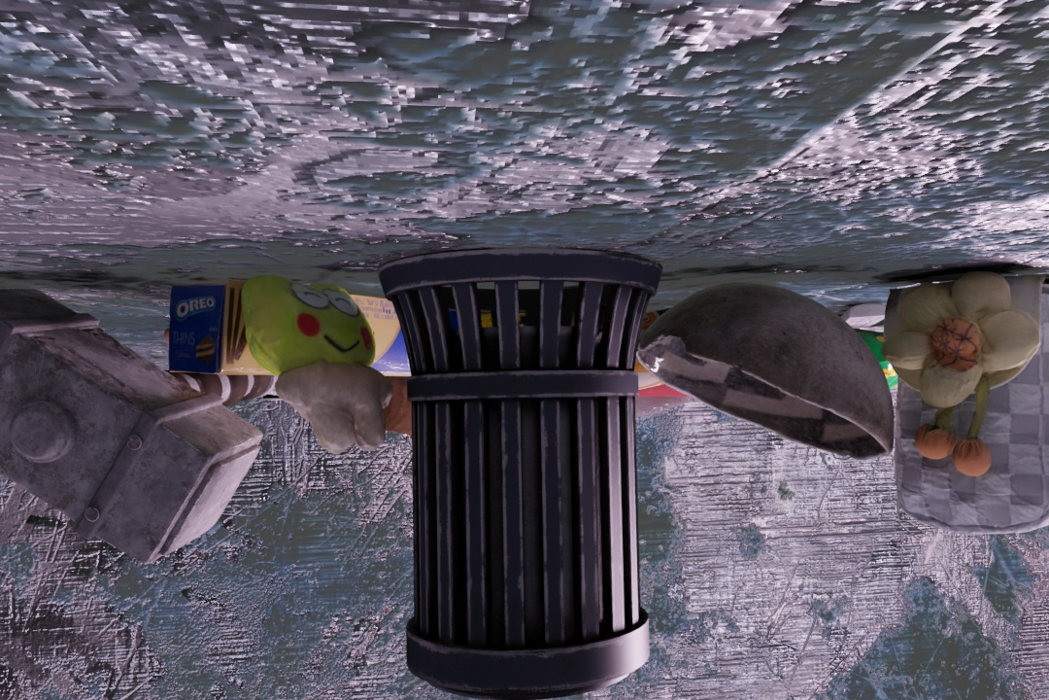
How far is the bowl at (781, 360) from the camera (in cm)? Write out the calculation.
Edges: (641, 334), (893, 436)
True span ≈ 18.1 cm
Span in the image = sqrt((893 - 641)^2 + (436 - 334)^2) = 272 px
Focal length ≈ 890 px
Depth = focal length * true span / span in the image = 890 * 18.1 / 272 = 59.2 cm
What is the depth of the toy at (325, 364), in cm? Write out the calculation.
Edges: (266, 275), (377, 448)
True span ≈ 11.9 cm
Span in the image = sqrt((377 - 266)^2 + (448 - 275)^2) = 206 px
Depth = focal length * true span / span in the image = 890 * 11.9 / 206 = 51.4 cm
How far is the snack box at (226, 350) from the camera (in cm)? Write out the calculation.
Edges: (165, 332), (403, 333)
True span ≈ 16.2 cm
Span in the image = sqrt((403 - 165)^2 + (333 - 332)^2) = 238 px
Depth = focal length * true span / span in the image = 890 * 16.2 / 238 = 60.6 cm
